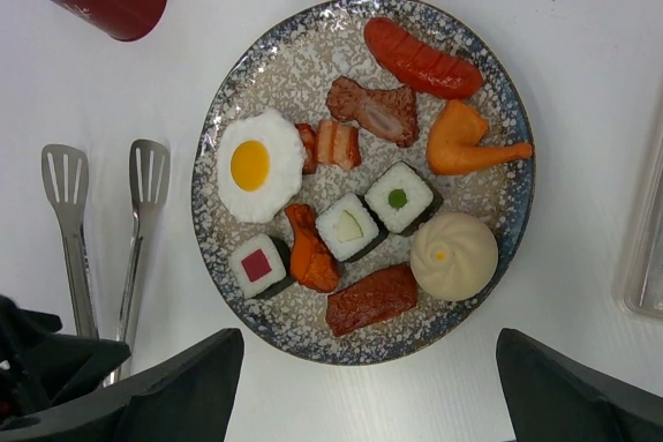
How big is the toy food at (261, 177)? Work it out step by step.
Physical size ≈ 8.3 cm
Opposite edges: (261, 114), (261, 222)
Size in pixels = 222 - 114 = 108 px
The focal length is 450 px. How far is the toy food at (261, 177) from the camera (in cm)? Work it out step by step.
Depth = focal length × physical size / size in pixels = 450 × 8.3 / 108 = 34.6 cm
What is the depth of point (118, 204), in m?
0.432
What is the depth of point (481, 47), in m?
0.304
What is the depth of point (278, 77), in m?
0.365
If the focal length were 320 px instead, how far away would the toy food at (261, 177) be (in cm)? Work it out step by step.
Depth = focal length × physical size / size in pixels = 320 × 8.3 / 108 = 24.6 cm
